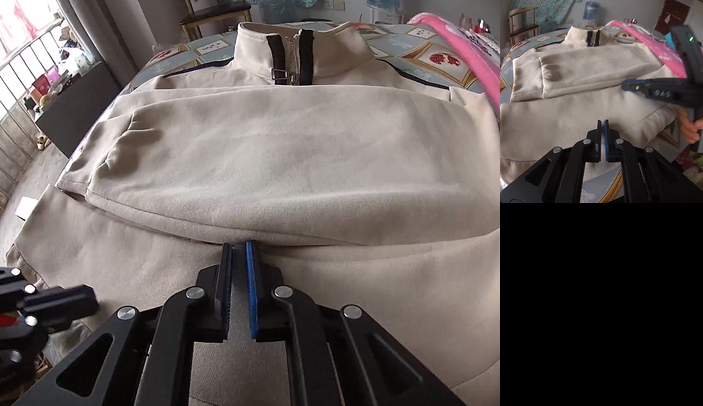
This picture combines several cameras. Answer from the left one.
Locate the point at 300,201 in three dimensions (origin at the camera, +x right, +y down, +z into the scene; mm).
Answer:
(27, -1, 120)

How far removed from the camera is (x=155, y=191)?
154mm

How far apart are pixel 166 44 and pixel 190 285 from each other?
157.4cm

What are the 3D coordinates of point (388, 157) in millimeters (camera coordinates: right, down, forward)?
(100, -32, 136)

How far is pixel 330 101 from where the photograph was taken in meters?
0.172

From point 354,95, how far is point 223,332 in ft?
0.653

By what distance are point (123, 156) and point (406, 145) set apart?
24.3 cm

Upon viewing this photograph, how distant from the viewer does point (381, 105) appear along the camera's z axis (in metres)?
0.155

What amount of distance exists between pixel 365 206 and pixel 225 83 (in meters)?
0.225

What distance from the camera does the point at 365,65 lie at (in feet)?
0.666

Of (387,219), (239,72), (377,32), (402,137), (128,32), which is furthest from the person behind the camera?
(128,32)

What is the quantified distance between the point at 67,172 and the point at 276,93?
237 mm

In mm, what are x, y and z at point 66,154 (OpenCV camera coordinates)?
(-1163, -302, 1046)

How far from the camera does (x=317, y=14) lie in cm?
119.3

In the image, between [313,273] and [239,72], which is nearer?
[313,273]

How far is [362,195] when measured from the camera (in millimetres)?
112

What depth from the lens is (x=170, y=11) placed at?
112.1 cm

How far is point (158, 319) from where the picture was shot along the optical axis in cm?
6.2

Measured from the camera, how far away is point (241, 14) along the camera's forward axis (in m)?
0.880

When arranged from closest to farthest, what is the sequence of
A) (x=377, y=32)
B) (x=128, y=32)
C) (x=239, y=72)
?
1. (x=239, y=72)
2. (x=377, y=32)
3. (x=128, y=32)

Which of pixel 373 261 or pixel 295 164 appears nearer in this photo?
pixel 373 261

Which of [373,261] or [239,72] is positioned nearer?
[373,261]

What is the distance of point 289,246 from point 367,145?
0.097 meters
